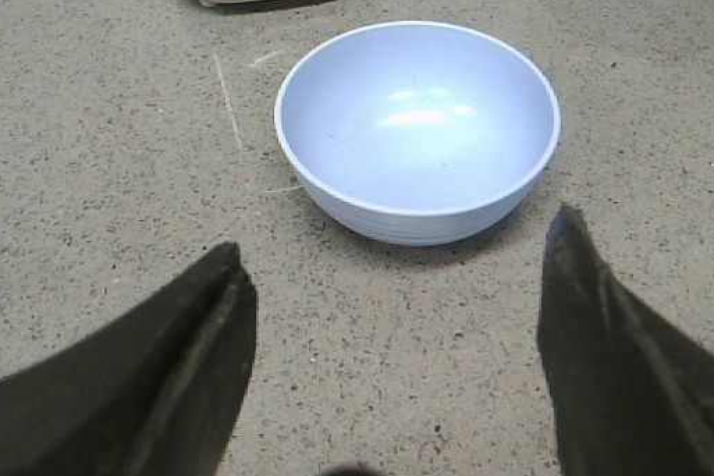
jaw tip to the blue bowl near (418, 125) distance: 0.26 meters.
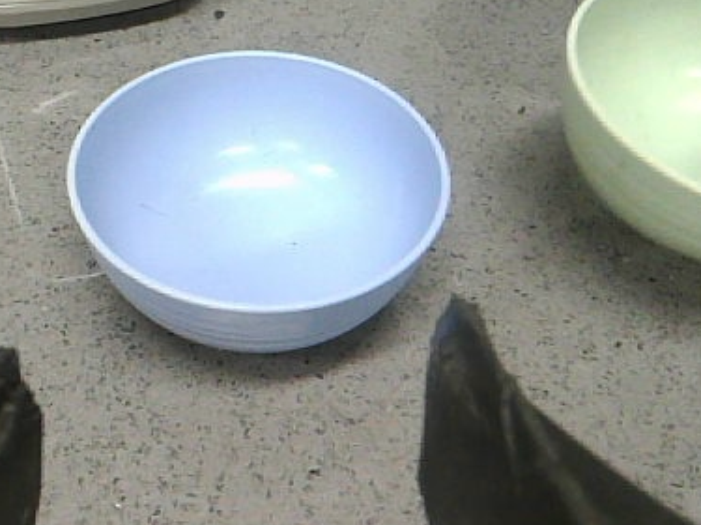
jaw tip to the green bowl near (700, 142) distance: 0.32 meters.
